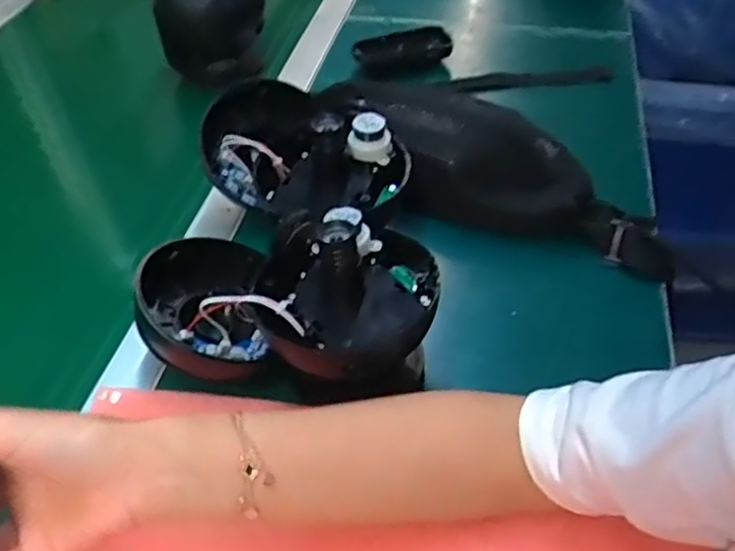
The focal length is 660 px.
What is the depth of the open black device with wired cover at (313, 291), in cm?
43.1
